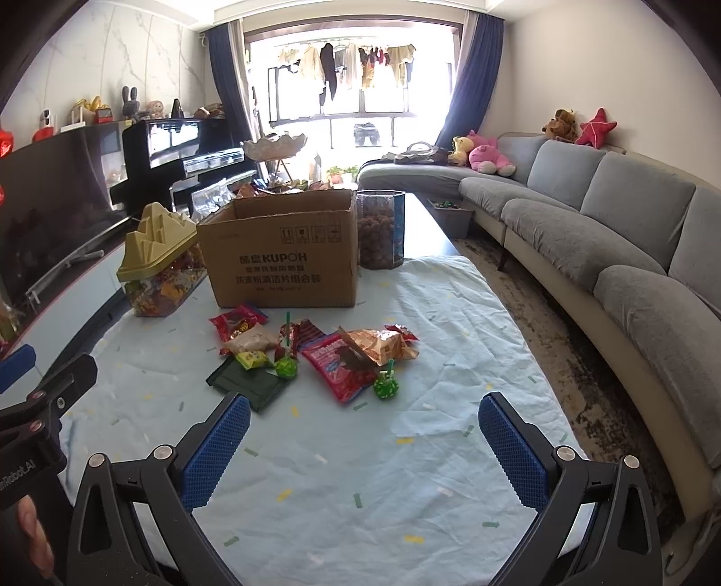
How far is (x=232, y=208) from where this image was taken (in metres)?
0.452

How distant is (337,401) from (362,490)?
10.2 centimetres

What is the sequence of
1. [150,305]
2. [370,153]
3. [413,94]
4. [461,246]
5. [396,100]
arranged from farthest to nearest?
1. [370,153]
2. [396,100]
3. [413,94]
4. [461,246]
5. [150,305]

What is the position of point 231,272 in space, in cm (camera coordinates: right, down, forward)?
(-20.0, -5.8, 38.2)

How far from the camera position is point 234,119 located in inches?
81.74

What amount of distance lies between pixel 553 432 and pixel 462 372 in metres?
0.130

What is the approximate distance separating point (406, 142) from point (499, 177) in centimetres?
235.0

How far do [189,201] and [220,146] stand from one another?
0.890 meters

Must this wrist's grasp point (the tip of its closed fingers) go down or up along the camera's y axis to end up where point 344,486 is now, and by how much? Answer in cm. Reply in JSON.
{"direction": "down", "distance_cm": 11.0}

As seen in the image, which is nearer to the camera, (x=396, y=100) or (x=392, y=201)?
(x=392, y=201)

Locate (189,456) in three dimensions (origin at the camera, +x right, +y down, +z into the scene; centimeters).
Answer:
(-5.1, 4.2, 6.1)

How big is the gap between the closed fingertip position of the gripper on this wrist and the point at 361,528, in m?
0.137

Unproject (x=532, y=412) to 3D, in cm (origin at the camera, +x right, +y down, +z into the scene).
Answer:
(18.0, 10.9, 24.4)

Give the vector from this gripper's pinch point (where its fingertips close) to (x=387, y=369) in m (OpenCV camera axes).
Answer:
(0.023, 0.024, 0.152)

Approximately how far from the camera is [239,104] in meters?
1.976

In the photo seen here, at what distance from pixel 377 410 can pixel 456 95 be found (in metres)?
2.978

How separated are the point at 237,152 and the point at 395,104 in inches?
101.44

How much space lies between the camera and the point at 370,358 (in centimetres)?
27.0

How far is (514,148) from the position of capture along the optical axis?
6.153 ft

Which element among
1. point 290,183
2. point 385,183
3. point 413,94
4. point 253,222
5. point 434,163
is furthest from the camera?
point 413,94

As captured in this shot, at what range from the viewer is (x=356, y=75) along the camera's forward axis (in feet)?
7.936

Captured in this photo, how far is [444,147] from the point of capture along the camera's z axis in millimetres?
2336

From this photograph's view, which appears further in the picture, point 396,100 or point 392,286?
point 396,100

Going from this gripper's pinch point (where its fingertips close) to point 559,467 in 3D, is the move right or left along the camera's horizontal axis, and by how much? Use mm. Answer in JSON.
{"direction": "right", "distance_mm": 54}

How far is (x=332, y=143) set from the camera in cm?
374.2

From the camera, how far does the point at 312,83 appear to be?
252.2cm

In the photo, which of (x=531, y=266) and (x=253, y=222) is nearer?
(x=253, y=222)
